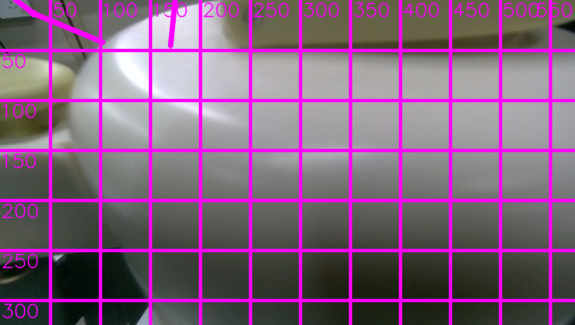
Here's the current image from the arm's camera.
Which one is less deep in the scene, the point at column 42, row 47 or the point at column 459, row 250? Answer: the point at column 459, row 250
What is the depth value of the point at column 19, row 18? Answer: 37.2 inches
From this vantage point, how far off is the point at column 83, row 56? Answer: 43.4 inches
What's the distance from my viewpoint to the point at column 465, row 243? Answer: 1.8 inches
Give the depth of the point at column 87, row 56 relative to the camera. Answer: 43.8 inches
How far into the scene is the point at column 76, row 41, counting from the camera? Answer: 42.0 inches
